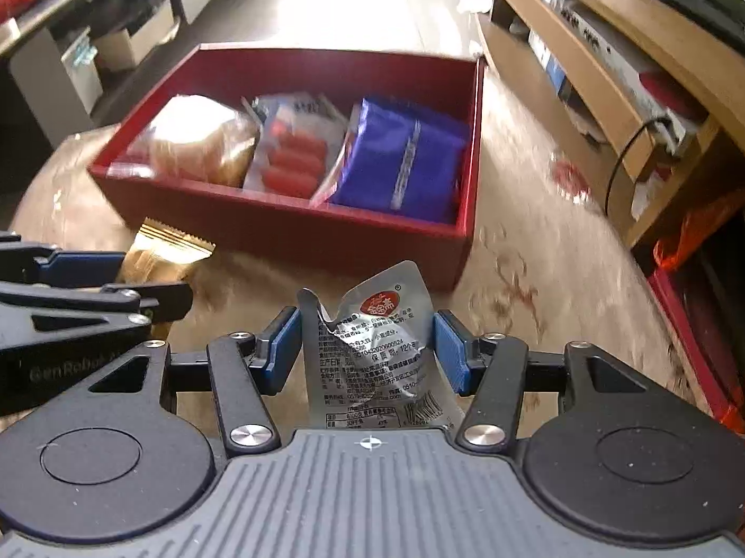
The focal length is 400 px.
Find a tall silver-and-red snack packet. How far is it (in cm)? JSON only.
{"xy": [372, 370], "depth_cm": 12.6}
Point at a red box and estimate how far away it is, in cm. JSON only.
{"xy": [351, 241], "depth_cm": 22.3}
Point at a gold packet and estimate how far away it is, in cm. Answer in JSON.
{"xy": [163, 253], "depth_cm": 16.5}
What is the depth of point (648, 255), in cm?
39.3
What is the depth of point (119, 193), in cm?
25.3
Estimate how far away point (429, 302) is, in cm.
13.6
